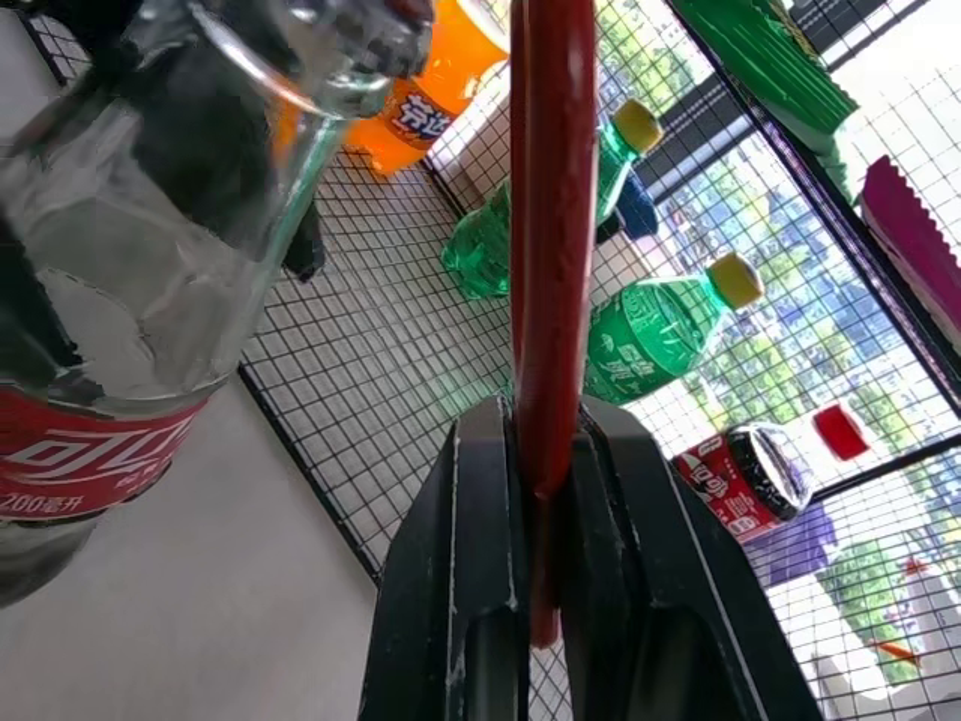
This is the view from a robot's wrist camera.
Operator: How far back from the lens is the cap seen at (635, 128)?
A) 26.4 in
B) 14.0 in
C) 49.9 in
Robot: B) 14.0 in
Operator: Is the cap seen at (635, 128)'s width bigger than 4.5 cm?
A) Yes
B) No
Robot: B) No
